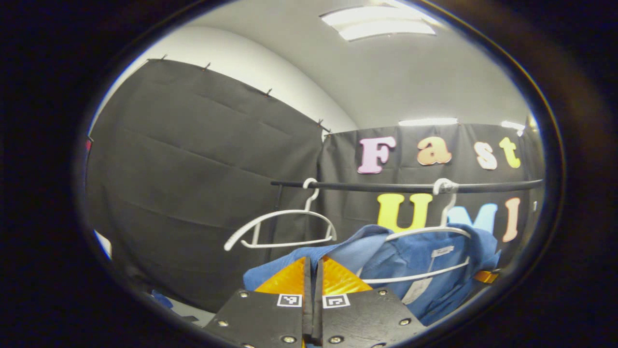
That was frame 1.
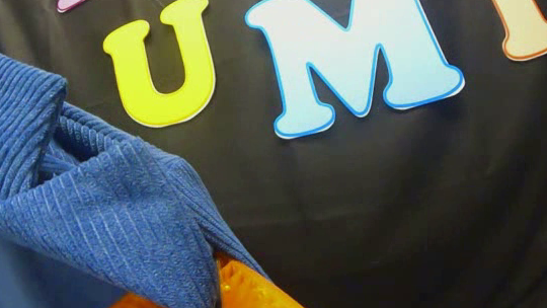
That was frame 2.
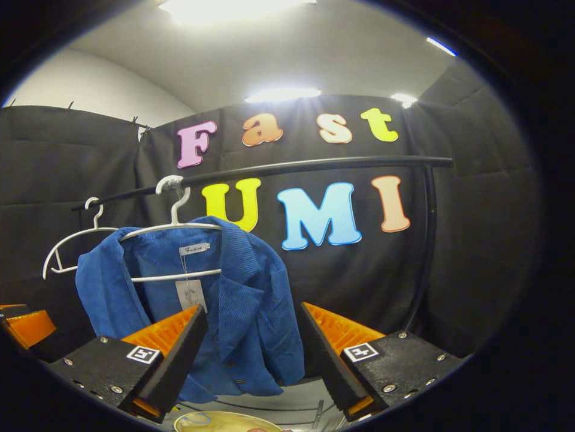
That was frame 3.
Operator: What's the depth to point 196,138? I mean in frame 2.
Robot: About 684 mm.
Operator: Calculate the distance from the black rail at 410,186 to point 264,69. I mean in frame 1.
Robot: Roughly 1776 mm.
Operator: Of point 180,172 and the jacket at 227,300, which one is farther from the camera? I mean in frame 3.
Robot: I'd go with point 180,172.
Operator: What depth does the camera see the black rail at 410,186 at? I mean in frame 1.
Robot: Roughly 242 mm.
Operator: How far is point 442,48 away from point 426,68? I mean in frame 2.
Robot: Just about 57 mm.
